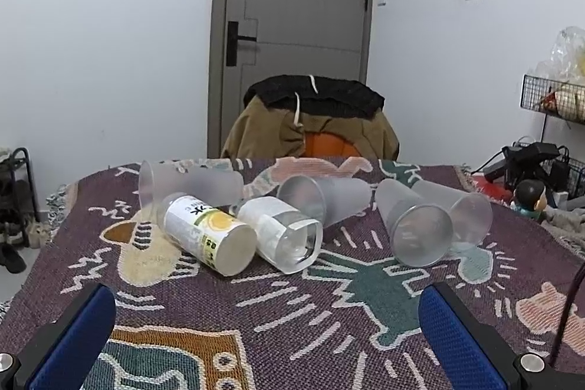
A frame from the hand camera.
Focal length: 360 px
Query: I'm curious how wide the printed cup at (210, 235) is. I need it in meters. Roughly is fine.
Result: 0.06 meters
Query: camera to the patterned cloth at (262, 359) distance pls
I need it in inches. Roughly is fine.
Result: 11 inches
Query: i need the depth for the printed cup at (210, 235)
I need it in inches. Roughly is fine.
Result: 15 inches
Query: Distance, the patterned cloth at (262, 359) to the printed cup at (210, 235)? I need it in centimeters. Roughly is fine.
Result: 15 centimeters
